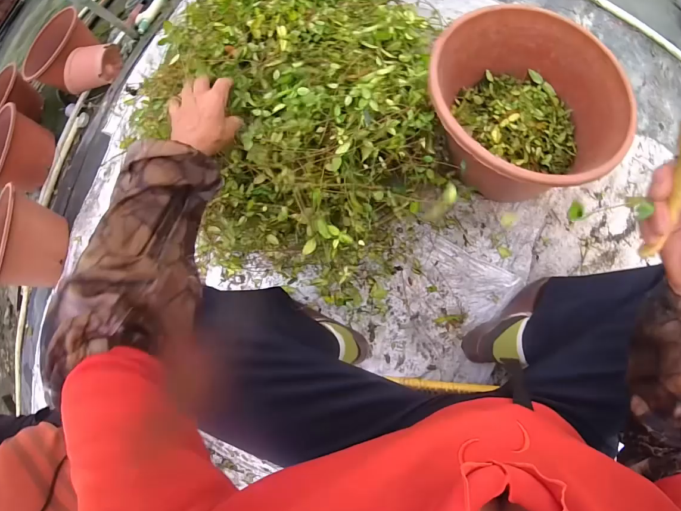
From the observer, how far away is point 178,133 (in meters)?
0.366

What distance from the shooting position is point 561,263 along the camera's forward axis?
0.592 meters

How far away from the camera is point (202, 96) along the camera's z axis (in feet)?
1.240

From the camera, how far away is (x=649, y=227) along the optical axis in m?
0.172

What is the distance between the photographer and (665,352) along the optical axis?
205 mm

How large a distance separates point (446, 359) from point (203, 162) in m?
0.532

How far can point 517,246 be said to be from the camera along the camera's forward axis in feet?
1.995

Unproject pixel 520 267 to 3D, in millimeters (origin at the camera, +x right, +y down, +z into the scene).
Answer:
(323, 20, 606)

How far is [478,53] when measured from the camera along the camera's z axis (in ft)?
1.649

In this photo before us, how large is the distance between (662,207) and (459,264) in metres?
0.469

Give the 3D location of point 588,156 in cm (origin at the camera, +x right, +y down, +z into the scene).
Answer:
(38.2, -16.5, 46.8)

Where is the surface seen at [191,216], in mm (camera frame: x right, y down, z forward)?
(-155, -41, 357)

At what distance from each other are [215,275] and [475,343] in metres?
0.535

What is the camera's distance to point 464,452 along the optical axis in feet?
0.807

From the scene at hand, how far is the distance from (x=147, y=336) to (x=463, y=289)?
1.754 ft

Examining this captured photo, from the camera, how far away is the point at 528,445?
24.7 cm
